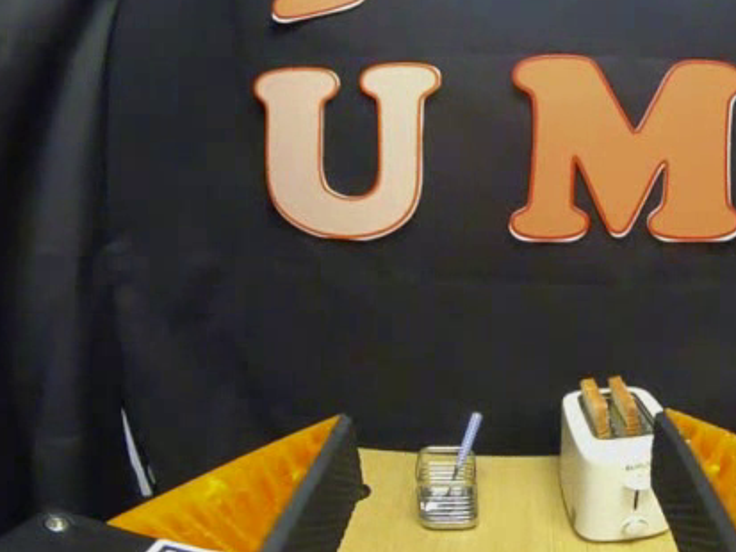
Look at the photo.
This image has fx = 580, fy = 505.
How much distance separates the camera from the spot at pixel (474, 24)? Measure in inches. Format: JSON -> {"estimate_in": 31.5}
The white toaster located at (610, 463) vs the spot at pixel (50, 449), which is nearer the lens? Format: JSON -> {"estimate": "white toaster located at (610, 463)"}
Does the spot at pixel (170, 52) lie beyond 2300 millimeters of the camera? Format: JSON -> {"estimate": false}
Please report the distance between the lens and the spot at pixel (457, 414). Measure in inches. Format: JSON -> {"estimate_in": 35.7}
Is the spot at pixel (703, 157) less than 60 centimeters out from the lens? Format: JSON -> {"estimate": false}
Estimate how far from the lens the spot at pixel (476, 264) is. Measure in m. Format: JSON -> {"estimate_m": 0.854}
